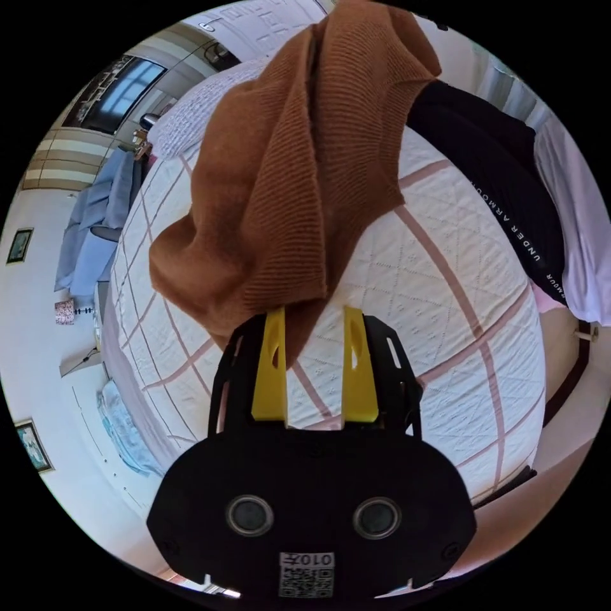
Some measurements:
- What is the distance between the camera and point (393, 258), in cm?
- About 18.1 cm
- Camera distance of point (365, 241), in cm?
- About 18.9 cm
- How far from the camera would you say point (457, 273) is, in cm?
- About 15.7 cm
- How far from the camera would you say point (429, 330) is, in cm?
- About 17.3 cm
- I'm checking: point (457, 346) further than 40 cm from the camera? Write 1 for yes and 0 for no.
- 0
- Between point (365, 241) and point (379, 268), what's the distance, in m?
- About 0.035 m
